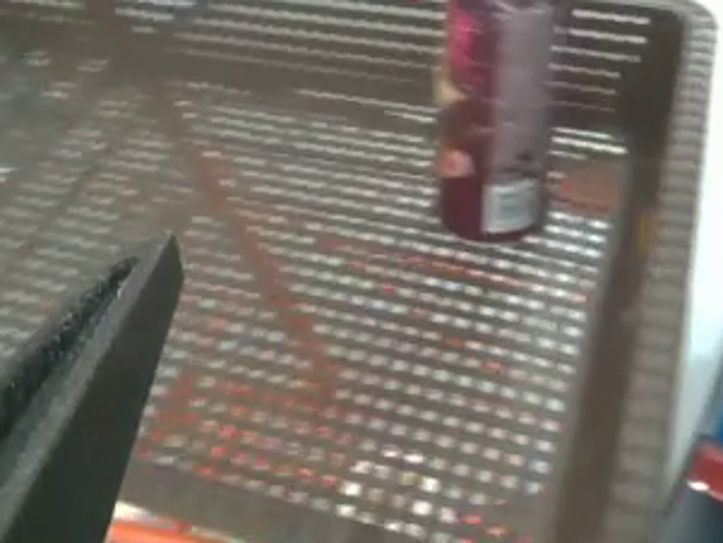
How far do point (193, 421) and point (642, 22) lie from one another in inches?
12.03

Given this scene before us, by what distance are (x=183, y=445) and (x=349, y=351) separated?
9.0 centimetres

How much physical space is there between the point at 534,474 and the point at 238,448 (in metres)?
0.136

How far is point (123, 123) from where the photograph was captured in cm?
51.8

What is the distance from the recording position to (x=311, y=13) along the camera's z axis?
494mm

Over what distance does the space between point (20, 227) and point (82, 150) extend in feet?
0.217

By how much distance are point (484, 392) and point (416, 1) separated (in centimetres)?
23.7

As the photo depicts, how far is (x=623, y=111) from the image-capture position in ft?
1.444

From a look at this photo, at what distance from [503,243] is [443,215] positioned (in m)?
0.043

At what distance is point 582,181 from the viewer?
1.441ft

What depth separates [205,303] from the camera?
419 millimetres

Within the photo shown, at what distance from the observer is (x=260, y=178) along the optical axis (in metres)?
0.476

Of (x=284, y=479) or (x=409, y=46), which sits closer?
(x=284, y=479)

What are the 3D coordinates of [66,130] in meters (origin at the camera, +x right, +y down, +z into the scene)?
(-0.186, -0.088, 0.518)

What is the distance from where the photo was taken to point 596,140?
454mm

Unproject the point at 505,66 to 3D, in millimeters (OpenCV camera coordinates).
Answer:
(60, -84, 323)

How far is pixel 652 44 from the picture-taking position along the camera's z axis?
41.1 cm

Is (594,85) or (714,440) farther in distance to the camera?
(714,440)

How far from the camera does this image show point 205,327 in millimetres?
408

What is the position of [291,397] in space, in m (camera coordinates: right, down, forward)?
(-0.033, 0.061, 0.381)
